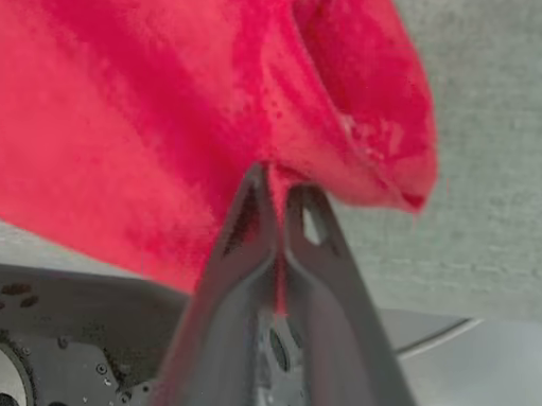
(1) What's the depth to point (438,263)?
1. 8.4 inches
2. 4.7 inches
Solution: 2. 4.7 inches
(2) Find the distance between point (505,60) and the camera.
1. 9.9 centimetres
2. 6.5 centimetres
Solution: 1. 9.9 centimetres
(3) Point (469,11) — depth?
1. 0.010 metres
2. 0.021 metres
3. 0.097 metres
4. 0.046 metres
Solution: 3. 0.097 metres
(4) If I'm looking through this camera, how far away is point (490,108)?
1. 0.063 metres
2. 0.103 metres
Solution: 2. 0.103 metres
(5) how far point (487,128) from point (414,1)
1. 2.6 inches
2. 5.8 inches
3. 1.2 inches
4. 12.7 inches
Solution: 3. 1.2 inches
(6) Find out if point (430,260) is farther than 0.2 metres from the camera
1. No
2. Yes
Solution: 1. No
